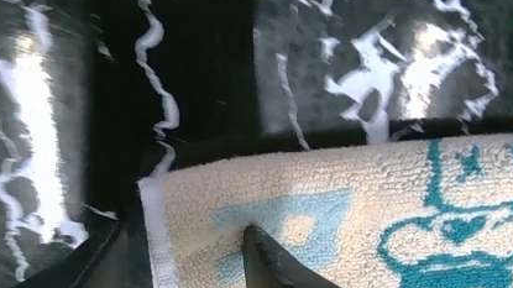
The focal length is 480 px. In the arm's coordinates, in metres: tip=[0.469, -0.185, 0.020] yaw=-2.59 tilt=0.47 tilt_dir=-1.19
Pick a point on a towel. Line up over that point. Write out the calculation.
Towel: pixel (451, 232)
Spot straight below the gripper: (184, 236)
Error right in the picture: about 0.086 m
Error up in the picture: about -0.001 m
Picture right, in the arm's axes = (cos(yaw), sin(yaw)) = (cos(-2.59), sin(-2.59)) = (-0.852, -0.524)
Picture up, in the arm's axes = (-sin(yaw), cos(yaw)) = (0.524, -0.852)
Move = error right * picture right + error up * picture up = 0.086 * (-0.852, -0.524) + (-0.001) * (0.524, -0.852) = (-0.074, -0.044) m
Target = tip + move = (0.469, -0.185) + (-0.074, -0.044) = (0.395, -0.229) m
Distance to move = sqrt((-0.074)^2 + (-0.044)^2) = 0.086 m
Lined up to begin with (within 0.02 m)? 0.086 >= 0.02, so no
